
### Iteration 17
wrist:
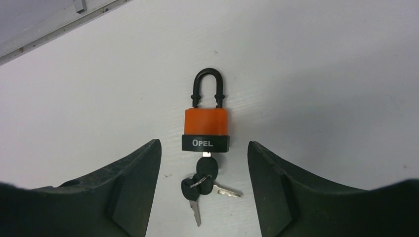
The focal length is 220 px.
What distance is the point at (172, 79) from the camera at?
Approximately 23.5 cm.

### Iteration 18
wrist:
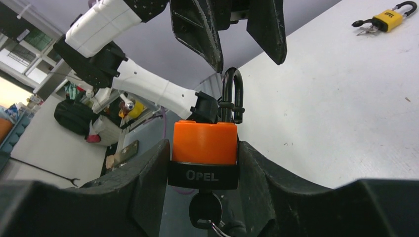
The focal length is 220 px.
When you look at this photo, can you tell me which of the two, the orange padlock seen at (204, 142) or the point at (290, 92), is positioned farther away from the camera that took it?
The point at (290, 92).

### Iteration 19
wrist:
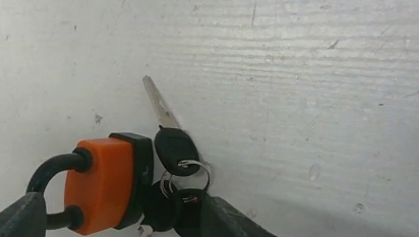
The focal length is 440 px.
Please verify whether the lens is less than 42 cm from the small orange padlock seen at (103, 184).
Yep.
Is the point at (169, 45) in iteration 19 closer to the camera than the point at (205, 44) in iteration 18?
Nope.
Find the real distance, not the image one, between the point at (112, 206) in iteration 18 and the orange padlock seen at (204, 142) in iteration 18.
Approximately 8.5 cm.

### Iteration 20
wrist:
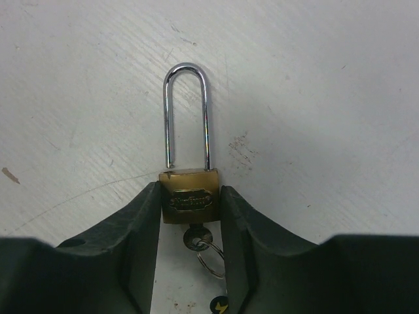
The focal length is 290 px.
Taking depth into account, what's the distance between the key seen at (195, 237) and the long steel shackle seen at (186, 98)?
Approximately 7.2 cm.
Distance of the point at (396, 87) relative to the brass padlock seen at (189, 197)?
Approximately 11.6 cm.

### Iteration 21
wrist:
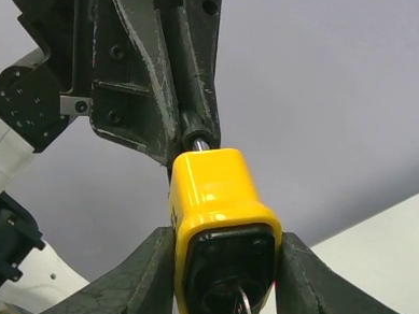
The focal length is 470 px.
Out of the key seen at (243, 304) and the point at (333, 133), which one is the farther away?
The point at (333, 133).
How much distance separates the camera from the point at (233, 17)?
Approximately 69.6 cm.
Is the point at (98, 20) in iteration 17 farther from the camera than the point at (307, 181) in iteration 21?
Nope.
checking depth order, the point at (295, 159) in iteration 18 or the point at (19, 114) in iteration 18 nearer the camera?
The point at (295, 159) in iteration 18.
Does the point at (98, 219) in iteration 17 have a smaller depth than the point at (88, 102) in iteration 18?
Yep.
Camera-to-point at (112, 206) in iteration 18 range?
Approximately 5.4 cm.
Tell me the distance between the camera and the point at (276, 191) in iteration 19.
Approximately 19.5 cm.
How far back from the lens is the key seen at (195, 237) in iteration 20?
Approximately 15.0 cm.
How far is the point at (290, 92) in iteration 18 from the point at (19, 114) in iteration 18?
Approximately 263.3 cm.
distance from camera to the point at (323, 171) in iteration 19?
Approximately 18.8 cm.
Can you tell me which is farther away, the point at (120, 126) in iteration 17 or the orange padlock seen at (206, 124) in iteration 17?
The point at (120, 126) in iteration 17.
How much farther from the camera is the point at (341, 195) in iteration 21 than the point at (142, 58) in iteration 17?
59.2 cm.
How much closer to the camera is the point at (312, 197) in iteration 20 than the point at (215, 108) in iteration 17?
5.7 cm.
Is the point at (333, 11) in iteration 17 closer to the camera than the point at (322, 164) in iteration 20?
Nope.
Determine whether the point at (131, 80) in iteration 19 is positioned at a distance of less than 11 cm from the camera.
Nope.
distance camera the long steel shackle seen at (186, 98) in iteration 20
Approximately 14.5 cm.
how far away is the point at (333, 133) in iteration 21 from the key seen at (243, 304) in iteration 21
Approximately 69.7 cm.
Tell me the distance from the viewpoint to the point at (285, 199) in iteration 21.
Approximately 82.5 cm.
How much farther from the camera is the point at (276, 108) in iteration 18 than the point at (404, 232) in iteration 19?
39.4 cm.
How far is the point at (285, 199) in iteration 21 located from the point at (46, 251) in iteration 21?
Approximately 43.8 cm.
